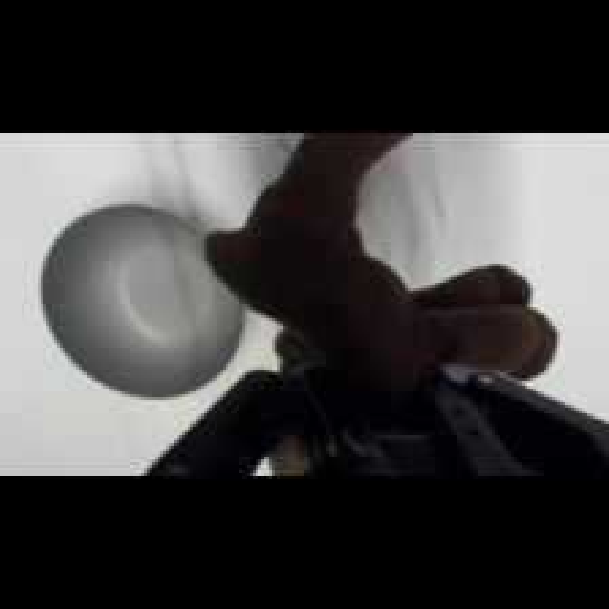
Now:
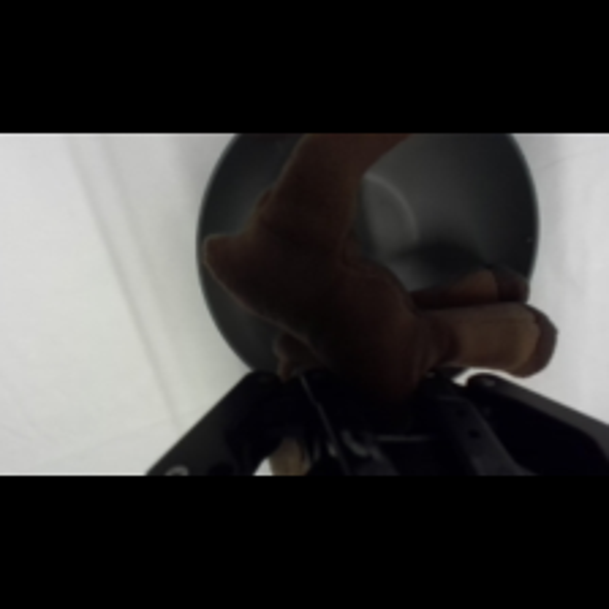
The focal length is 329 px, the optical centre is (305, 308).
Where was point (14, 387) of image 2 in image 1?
out of view
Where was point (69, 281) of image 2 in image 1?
out of view
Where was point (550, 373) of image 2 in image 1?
hidden
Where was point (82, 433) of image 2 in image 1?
out of view
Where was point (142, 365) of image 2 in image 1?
[37, 360]
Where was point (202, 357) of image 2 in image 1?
hidden
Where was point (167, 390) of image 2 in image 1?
[55, 378]
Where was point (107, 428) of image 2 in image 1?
[13, 402]
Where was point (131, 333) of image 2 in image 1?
[29, 338]
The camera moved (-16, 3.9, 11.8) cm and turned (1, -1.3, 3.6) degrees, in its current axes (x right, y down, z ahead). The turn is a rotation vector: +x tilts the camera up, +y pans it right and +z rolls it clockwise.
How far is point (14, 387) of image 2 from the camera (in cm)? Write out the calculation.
Same point in image 1: out of view, so can't triangulate
Depth by eye ≈ 25.7 cm
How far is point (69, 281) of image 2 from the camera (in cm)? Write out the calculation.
Same point in image 1: out of view, so can't triangulate
Depth by eye ≈ 23.5 cm
